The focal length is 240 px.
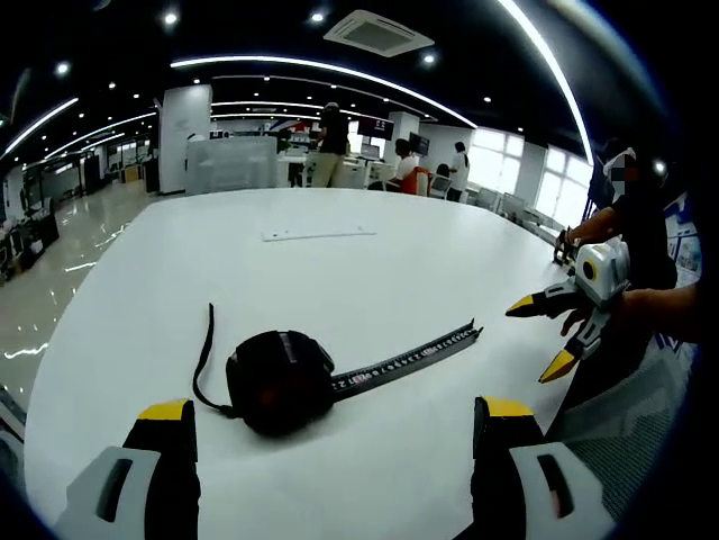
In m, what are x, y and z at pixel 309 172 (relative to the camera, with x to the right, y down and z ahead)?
(-0.551, -1.603, 3.120)

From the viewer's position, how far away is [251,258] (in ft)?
1.383

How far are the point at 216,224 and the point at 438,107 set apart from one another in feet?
20.792

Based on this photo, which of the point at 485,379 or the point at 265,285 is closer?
the point at 485,379

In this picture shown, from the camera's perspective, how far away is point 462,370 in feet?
0.857

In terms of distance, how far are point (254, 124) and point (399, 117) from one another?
4.153 m

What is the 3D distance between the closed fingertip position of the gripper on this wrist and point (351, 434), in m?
0.104

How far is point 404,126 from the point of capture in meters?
5.650

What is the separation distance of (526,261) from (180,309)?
0.972m

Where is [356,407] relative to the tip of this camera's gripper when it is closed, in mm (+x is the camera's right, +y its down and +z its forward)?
(5, 61, 95)

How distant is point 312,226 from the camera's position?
0.595 m

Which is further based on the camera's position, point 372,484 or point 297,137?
point 297,137

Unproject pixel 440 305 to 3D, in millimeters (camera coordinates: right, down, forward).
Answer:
(156, 35, 377)

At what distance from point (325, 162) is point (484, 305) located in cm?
296.3

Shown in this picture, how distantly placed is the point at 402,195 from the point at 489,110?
5238 mm

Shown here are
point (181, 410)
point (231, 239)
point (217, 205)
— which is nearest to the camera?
point (181, 410)

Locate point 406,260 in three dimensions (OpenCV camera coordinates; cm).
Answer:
(12.5, -5.2, 50.2)

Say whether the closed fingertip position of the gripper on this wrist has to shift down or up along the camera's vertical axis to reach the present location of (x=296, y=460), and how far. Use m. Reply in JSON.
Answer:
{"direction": "down", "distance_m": 0.089}

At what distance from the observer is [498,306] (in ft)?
1.307

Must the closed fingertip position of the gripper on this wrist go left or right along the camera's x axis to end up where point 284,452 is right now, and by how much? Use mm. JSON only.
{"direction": "left", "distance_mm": 57}

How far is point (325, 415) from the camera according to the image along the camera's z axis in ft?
0.653

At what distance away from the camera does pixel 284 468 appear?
14.9 centimetres

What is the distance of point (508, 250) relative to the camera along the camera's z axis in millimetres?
731

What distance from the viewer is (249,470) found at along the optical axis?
0.139 m

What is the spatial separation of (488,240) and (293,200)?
2.413 feet

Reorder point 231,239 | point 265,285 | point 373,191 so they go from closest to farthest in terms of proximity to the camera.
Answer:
point 265,285, point 231,239, point 373,191

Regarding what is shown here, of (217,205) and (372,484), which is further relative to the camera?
(217,205)
